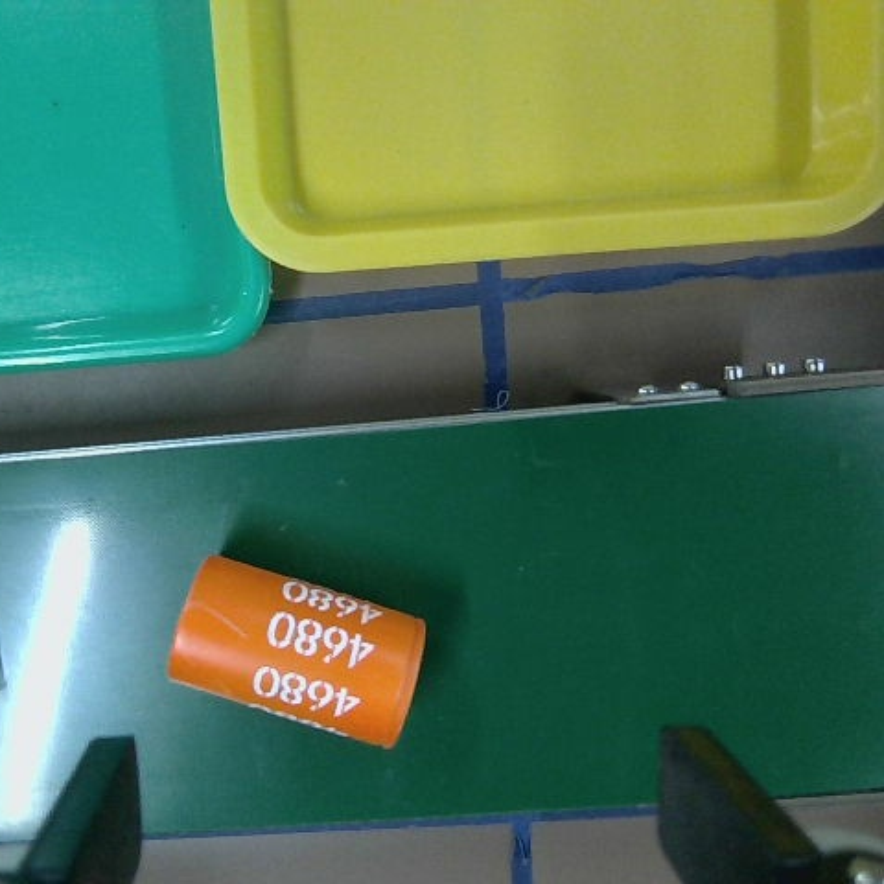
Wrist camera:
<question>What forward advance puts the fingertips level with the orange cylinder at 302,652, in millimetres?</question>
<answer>About 124 mm</answer>
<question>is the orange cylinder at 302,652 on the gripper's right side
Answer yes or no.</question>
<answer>No</answer>
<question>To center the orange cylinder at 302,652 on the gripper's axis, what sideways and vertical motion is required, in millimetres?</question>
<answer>Left: 21 mm, down: 27 mm</answer>
